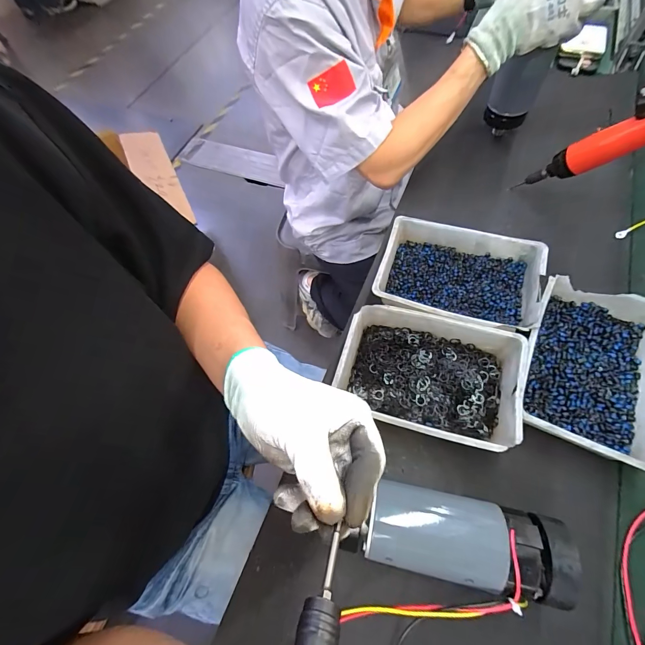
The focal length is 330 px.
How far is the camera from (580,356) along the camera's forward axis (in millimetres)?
417

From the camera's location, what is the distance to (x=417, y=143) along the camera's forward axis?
19.60 inches

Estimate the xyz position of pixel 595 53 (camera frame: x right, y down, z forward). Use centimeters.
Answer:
(57.4, -56.5, 69.5)

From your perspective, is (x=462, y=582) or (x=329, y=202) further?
(x=329, y=202)

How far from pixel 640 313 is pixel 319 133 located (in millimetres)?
494

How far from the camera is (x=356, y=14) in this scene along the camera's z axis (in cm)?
46.1

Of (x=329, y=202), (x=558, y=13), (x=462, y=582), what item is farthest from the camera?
(x=329, y=202)

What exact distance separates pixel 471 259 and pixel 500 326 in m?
0.134

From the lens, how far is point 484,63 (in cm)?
44.0

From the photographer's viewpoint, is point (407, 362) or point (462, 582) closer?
point (462, 582)

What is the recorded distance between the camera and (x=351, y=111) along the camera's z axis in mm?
459

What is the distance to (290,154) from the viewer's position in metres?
0.647

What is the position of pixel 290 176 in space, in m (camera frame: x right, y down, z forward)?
(-0.071, -0.321, 0.727)

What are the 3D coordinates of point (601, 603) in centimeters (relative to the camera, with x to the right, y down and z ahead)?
(27.1, 27.3, 32.1)

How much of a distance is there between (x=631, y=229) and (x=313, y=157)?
19.84 inches

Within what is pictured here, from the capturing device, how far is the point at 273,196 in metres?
1.721

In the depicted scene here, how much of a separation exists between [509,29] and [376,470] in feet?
1.804

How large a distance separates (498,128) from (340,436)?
648 mm

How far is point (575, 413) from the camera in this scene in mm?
387

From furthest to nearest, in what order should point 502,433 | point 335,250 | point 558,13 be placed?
point 335,250 → point 558,13 → point 502,433

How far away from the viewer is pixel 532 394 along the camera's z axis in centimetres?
40.0

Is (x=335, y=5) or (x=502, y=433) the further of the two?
(x=335, y=5)

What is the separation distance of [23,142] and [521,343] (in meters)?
0.480
